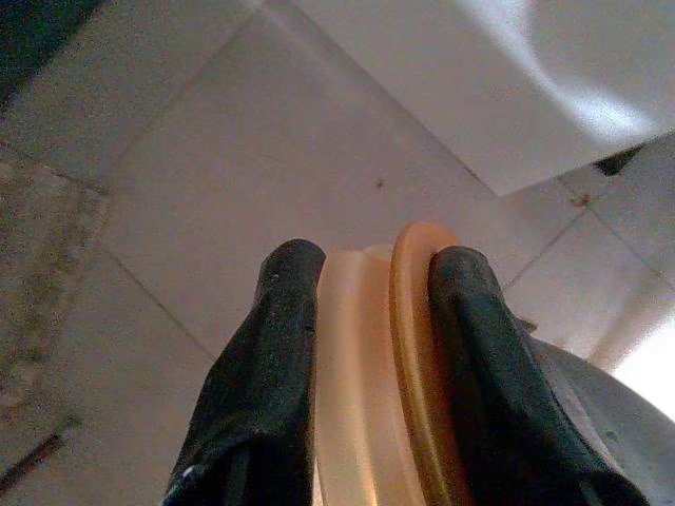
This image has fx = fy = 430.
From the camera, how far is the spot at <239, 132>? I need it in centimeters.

approx. 69.7 centimeters

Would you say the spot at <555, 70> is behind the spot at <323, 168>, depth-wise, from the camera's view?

no

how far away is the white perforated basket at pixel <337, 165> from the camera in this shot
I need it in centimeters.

I can't tell, because I don't see any white perforated basket.

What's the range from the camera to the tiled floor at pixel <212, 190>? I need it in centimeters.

approx. 70.2 centimeters

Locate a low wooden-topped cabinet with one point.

No low wooden-topped cabinet in view, so I can't say.

